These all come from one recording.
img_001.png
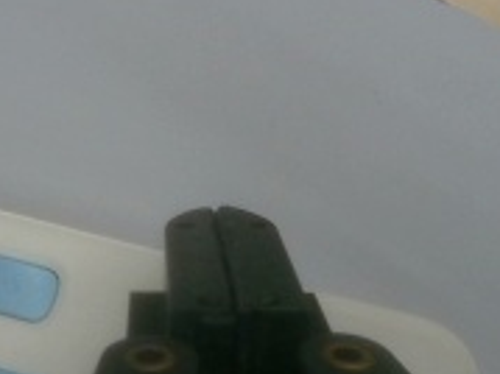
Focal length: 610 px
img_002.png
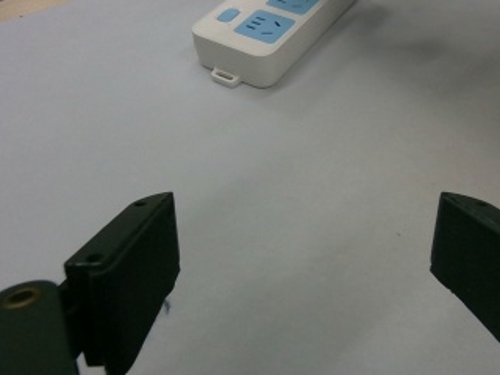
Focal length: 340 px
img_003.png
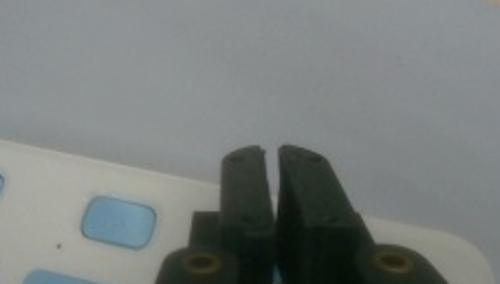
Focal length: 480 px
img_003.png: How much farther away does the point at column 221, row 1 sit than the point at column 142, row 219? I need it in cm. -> 7.4
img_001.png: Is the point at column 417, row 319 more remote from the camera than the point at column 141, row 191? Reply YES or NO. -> NO
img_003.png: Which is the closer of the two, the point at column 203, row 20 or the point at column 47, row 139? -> point at column 47, row 139
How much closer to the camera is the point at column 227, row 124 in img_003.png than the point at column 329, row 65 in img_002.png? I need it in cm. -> 9.1
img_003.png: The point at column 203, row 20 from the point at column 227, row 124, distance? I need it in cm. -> 4.8
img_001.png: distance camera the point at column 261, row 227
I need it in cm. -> 10.2
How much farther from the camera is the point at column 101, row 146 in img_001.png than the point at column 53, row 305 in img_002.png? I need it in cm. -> 10.2
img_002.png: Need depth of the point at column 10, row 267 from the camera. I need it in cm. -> 18.8
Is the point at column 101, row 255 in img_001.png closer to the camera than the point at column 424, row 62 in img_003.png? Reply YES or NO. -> YES
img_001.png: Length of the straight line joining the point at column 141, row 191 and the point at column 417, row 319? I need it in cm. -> 7.7
